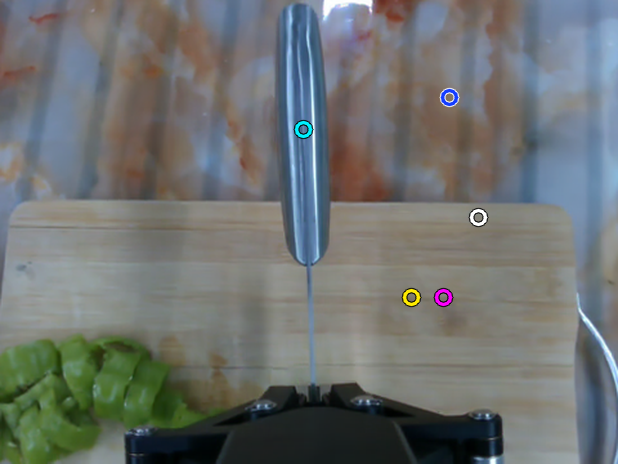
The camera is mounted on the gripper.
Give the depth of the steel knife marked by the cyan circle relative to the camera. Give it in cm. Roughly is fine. 17 centimetres
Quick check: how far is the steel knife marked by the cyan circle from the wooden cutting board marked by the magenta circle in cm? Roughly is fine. 20 centimetres
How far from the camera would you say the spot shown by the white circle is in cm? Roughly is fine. 35 centimetres
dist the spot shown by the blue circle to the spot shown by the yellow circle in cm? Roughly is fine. 14 centimetres
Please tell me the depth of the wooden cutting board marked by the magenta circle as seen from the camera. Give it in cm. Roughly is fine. 34 centimetres
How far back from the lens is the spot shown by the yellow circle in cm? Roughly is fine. 34 centimetres
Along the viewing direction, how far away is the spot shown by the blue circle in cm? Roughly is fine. 38 centimetres
